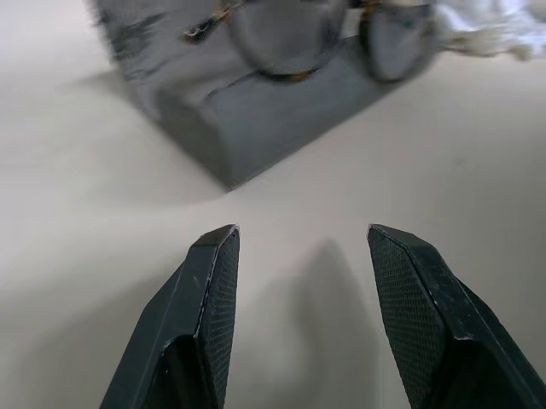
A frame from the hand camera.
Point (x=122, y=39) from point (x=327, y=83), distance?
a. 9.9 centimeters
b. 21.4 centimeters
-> a
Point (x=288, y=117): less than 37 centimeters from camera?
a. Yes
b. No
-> a
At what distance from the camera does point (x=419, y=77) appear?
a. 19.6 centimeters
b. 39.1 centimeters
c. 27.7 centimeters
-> a
